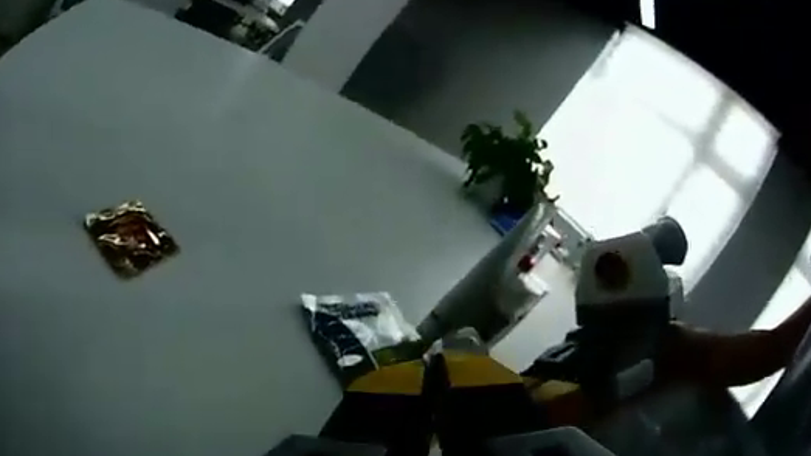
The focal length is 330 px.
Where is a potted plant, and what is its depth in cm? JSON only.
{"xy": [507, 163], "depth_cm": 108.6}
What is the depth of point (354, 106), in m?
1.197
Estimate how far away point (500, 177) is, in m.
1.102
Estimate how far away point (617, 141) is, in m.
2.214
